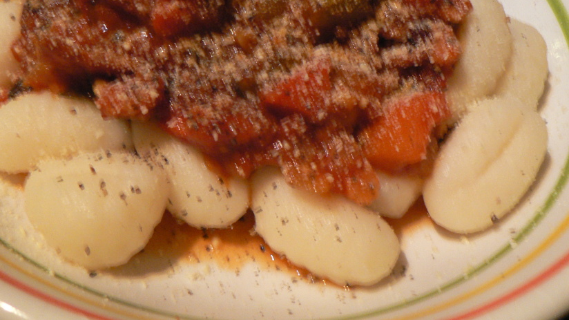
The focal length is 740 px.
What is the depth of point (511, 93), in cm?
19.2
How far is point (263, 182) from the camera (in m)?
0.180
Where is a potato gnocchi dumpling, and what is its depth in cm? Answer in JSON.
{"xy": [45, 131], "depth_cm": 17.4}
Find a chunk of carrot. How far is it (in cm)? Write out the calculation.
Position in the image: (403, 130)
Endpoints: (370, 162), (442, 92)
Apparent size = √((442 − 370)² + (162 − 92)²) = 100 px
Real size ≈ 2.4 cm
Distance from the camera = focal length × real size / apparent size = 740 × 2.4 / 100 = 17.8 cm
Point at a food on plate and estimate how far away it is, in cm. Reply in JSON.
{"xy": [253, 66], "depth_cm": 17.2}
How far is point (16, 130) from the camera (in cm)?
17.4
